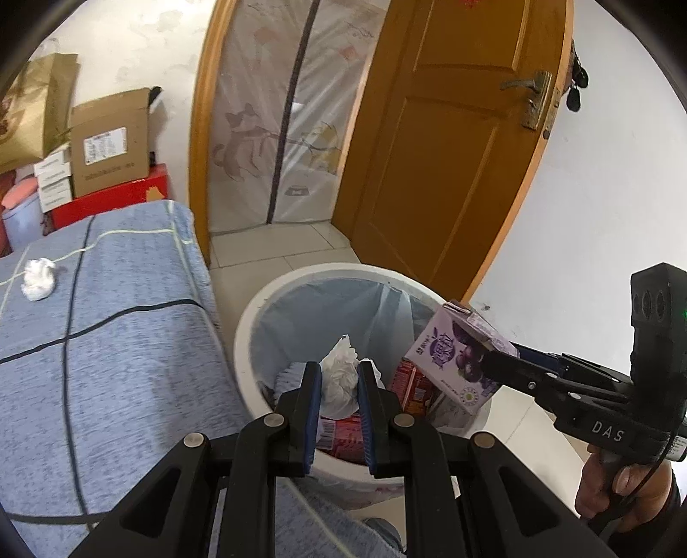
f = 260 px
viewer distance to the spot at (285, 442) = 7.2 centimeters.
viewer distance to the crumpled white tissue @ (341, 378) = 12.3 centimeters.
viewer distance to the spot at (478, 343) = 15.7 centimeters.
